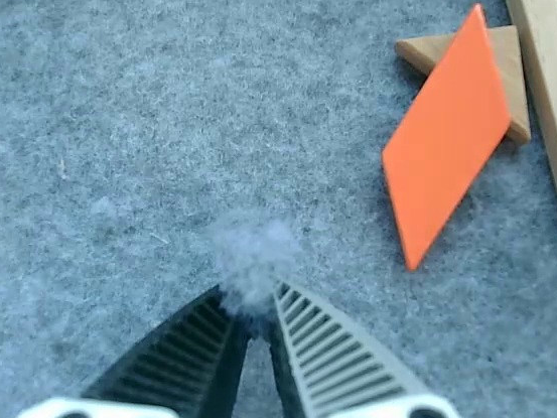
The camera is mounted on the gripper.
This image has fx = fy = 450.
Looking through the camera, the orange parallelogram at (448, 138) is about 5 inches away.
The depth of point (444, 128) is 5 inches.
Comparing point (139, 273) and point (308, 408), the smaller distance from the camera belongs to point (308, 408).
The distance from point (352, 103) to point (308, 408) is 3 inches.
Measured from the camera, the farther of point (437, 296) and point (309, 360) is point (437, 296).
